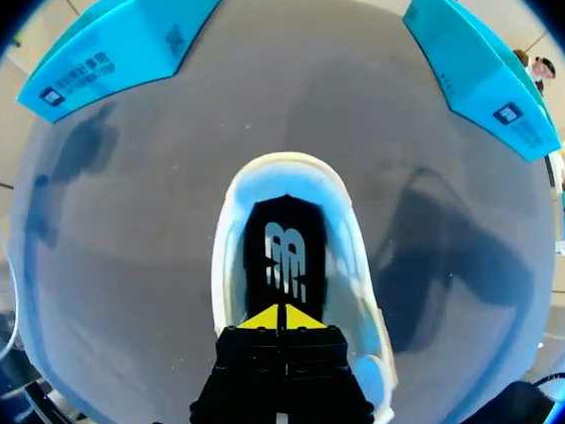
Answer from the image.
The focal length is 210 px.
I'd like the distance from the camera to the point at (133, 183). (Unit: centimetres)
19.3
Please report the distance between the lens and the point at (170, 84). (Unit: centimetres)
21.5
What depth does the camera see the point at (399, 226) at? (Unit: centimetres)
19.3
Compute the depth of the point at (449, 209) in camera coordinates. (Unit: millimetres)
198
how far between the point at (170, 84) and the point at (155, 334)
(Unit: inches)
12.0
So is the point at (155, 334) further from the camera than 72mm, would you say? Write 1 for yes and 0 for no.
1
